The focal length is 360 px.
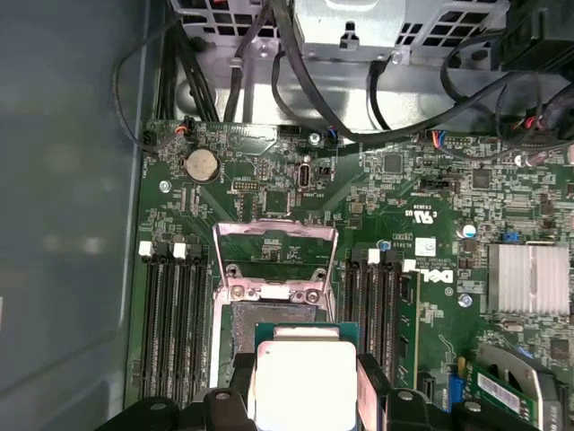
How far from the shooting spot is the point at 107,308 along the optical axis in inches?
7.86

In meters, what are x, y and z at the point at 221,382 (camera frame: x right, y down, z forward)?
(-0.039, 0.101, 0.219)

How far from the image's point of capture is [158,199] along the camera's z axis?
0.228 metres

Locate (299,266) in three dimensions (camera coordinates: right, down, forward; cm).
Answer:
(0.9, 3.0, 22.6)

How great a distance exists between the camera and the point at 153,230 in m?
0.227

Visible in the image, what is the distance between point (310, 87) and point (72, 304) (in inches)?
6.06

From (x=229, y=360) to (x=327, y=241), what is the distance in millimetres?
96

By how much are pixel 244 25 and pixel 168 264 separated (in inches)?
6.34

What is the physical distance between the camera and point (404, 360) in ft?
0.671

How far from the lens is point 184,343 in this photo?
0.220 meters

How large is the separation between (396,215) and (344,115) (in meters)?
0.078

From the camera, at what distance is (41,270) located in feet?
0.469

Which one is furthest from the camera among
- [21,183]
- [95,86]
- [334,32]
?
[95,86]

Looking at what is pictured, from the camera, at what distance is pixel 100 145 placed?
0.604ft

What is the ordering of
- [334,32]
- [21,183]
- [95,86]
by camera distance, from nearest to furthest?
[21,183], [334,32], [95,86]

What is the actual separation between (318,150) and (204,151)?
73 mm

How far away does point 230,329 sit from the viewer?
8.65 inches

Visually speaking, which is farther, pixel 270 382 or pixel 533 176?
pixel 533 176

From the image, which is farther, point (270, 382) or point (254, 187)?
point (254, 187)

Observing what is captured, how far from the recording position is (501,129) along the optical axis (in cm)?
22.9

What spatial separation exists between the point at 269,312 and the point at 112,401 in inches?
4.31

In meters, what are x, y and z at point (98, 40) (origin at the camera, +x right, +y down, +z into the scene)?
(-0.093, -0.088, 0.174)

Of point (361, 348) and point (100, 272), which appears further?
point (361, 348)
